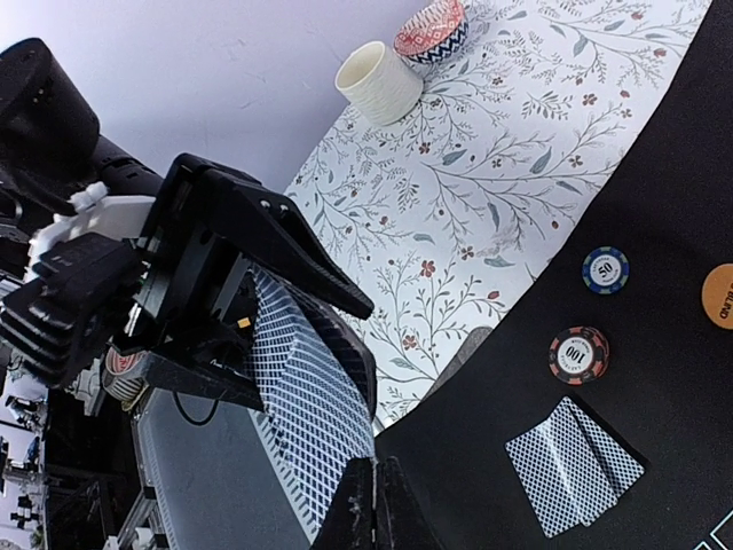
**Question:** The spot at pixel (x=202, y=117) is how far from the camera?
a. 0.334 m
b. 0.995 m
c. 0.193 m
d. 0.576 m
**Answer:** d. 0.576 m

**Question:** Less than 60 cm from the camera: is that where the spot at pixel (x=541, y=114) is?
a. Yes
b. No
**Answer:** a. Yes

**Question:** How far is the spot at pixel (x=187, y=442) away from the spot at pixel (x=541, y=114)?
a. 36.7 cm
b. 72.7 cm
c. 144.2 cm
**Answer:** b. 72.7 cm

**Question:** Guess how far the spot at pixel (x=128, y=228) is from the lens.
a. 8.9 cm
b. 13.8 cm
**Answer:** b. 13.8 cm

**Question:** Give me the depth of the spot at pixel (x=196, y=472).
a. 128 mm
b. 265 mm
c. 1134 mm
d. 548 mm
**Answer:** d. 548 mm

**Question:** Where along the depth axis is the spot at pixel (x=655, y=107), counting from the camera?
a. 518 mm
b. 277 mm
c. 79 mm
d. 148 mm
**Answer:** b. 277 mm

